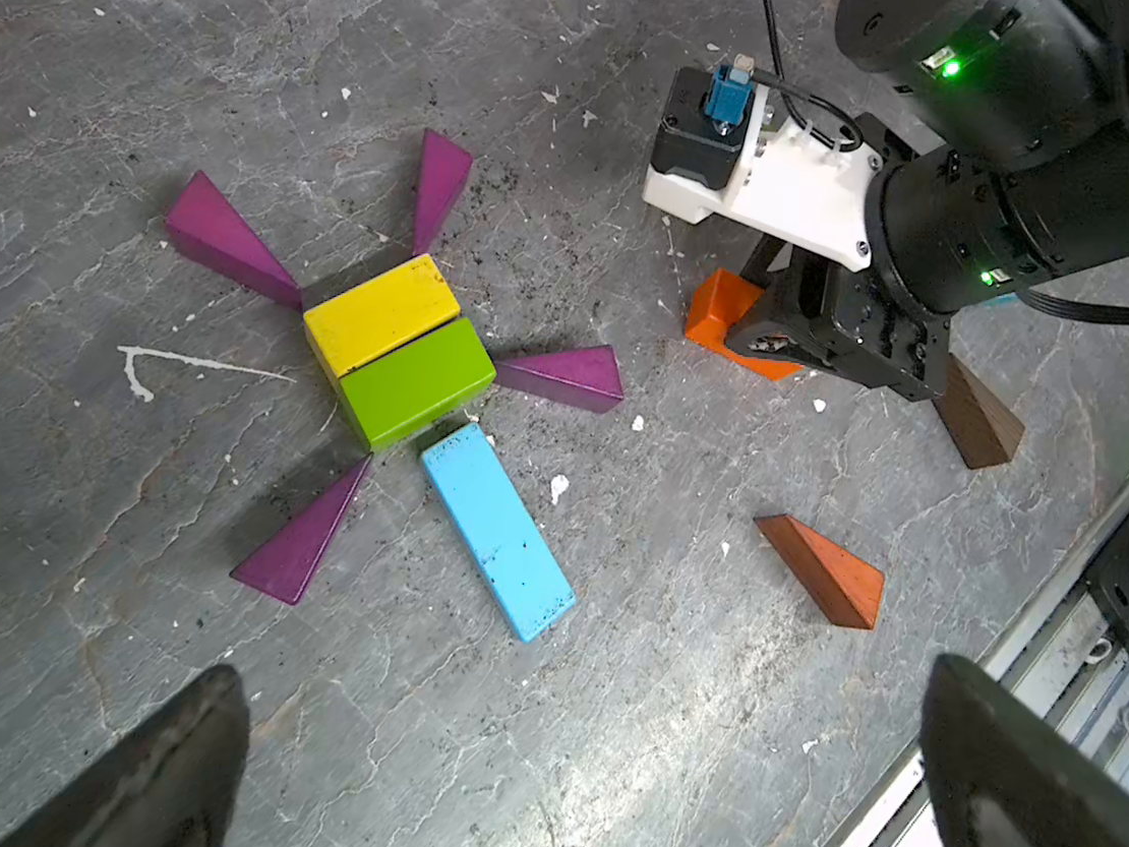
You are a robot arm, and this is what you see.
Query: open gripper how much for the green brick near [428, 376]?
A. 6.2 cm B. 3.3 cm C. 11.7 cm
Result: B. 3.3 cm
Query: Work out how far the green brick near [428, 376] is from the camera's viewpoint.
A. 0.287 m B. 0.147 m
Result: A. 0.287 m
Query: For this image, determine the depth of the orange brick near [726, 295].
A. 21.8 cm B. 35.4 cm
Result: B. 35.4 cm
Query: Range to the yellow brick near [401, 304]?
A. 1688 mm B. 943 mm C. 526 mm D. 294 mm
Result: D. 294 mm
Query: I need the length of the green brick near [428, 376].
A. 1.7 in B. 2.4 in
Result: B. 2.4 in
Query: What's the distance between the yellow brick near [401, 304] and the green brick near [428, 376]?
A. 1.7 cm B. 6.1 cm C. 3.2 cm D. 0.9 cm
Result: C. 3.2 cm
